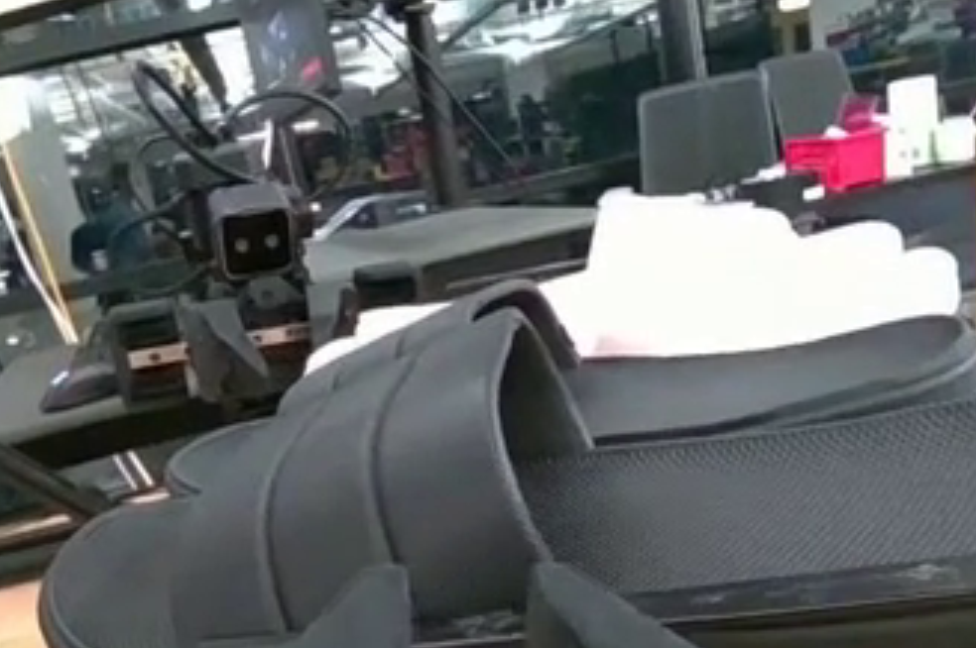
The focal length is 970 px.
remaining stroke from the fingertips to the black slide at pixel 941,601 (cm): 3.3
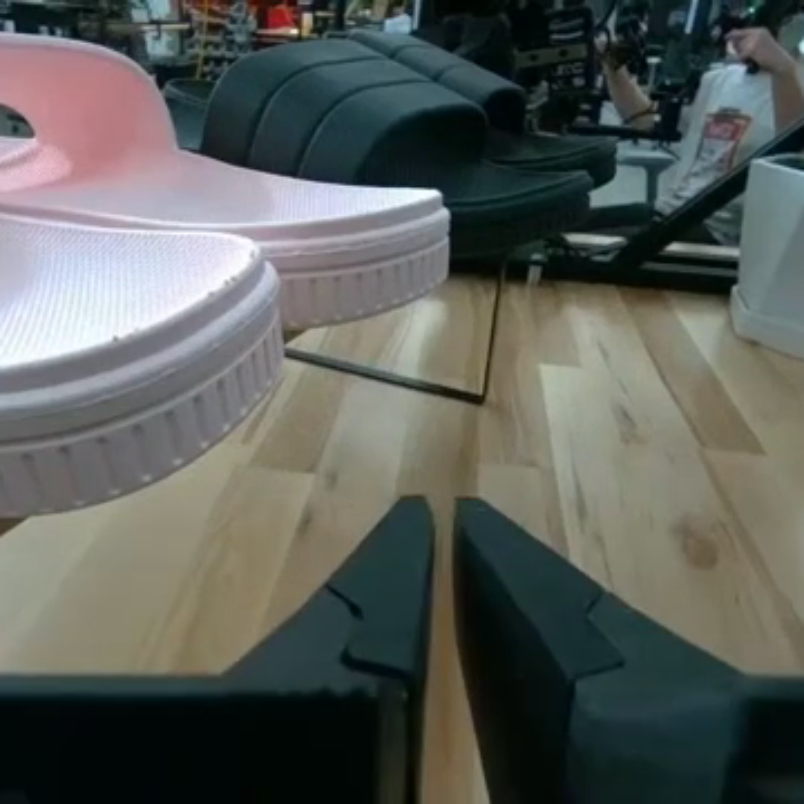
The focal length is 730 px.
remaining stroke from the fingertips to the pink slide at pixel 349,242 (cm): 6.9
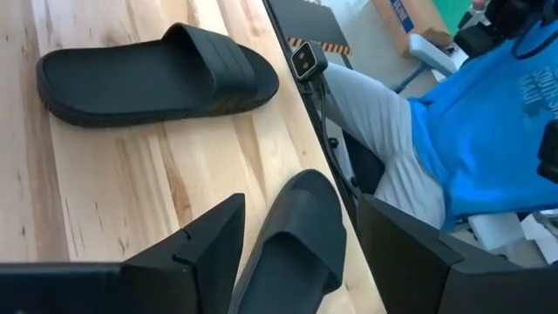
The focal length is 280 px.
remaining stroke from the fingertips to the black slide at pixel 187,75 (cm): 23.6
